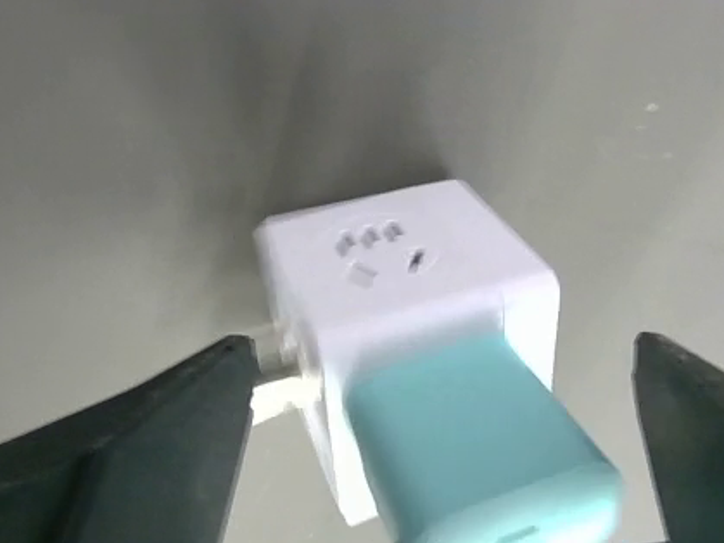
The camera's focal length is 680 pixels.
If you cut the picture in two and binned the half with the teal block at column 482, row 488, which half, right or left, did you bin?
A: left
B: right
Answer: B
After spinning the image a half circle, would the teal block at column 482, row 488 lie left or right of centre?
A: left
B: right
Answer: A
